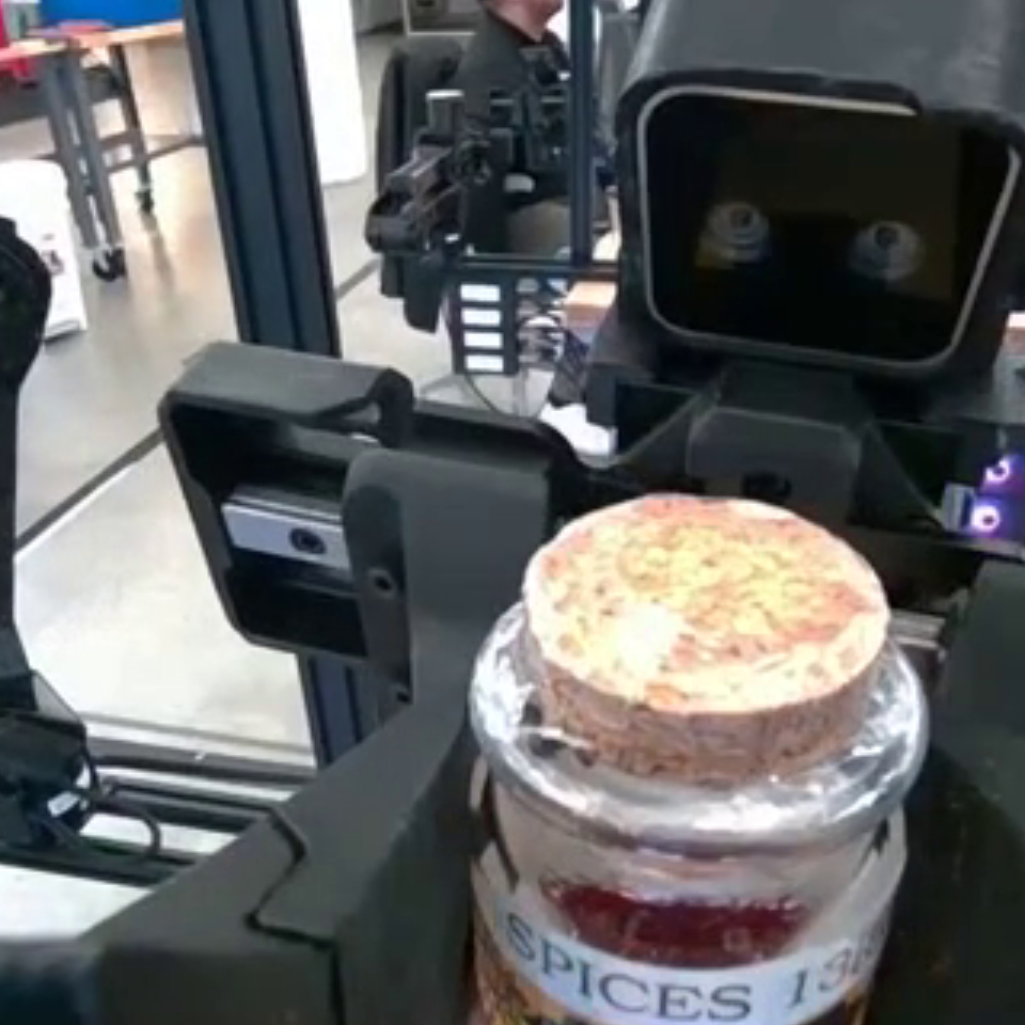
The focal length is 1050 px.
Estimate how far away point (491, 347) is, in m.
1.88
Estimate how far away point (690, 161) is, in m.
0.13
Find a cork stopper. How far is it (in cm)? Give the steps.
Position in the image: (709, 613)
Edge pixels: (526, 640), (882, 640)
Size in pixels = 882 - 526 = 356 px
Physical size ≈ 2.8 cm
Depth = focal length × physical size / size in pixels = 1050 × 2.8 / 356 = 8.3 cm
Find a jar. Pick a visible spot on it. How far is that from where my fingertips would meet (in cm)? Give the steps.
Where the fingertips would meet: at (688, 734), depth ≈ 10.9 cm
Jar: at (680, 901), depth ≈ 8.0 cm
Forward = object depth - fingertip depth = 8.0 - 10.9 = -2.9 cm
Right of the fingertips ≈ -0.3 cm
Down from the fingertips ≈ 0.8 cm
Straight-line distance = √(forward² + right² + down²) = √((-2.9)² + (-0.3)² + 0.8²) = 3.0 cm
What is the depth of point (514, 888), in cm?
8.7
